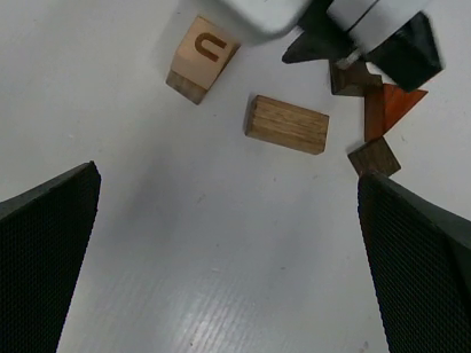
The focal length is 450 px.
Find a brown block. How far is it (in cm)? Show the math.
Pixel: (282, 124)
Edge pixels: (249, 114), (326, 136)
Size in the image = sqrt((326 - 249)^2 + (136 - 114)^2) = 80 px
Actual size: about 6.1 cm
Distance = focal length * actual size / size in the image = 450 * 6.1 / 80 = 34.3 cm
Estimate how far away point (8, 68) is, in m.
0.30
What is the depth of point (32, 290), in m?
0.10
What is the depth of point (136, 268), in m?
0.29
